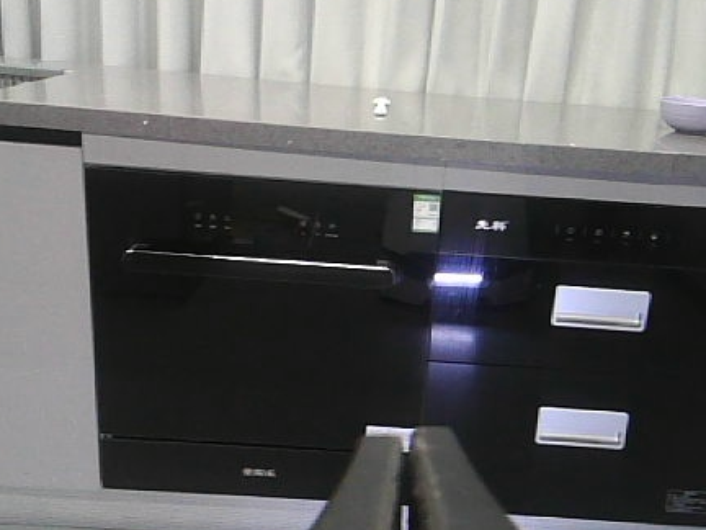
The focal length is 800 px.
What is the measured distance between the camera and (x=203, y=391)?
4.806 ft

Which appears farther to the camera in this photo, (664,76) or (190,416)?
(664,76)

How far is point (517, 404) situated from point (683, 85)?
0.918 m

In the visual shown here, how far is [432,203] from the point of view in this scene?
1344mm

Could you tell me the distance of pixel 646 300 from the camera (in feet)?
4.526

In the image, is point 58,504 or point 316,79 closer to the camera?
point 58,504

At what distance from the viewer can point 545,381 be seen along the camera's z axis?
4.717 ft

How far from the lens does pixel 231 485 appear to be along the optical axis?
5.017ft

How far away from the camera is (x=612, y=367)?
1423 millimetres

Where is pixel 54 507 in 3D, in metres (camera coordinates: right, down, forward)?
(-0.557, 0.456, 1.566)

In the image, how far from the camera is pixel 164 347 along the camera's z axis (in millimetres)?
1437

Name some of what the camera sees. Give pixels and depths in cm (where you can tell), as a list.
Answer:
- grey tabletop (224, 95)
- bowl (697, 115): 145.6 cm
- spoon (381, 98): 160.4 cm

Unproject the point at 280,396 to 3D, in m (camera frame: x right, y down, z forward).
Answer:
(-0.130, 0.237, 1.466)

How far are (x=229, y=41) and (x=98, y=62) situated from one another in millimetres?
331

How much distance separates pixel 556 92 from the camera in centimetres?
187.9

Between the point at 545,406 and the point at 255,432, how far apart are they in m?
0.527

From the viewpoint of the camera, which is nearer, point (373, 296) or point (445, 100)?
point (373, 296)

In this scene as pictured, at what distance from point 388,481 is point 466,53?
73.61 inches
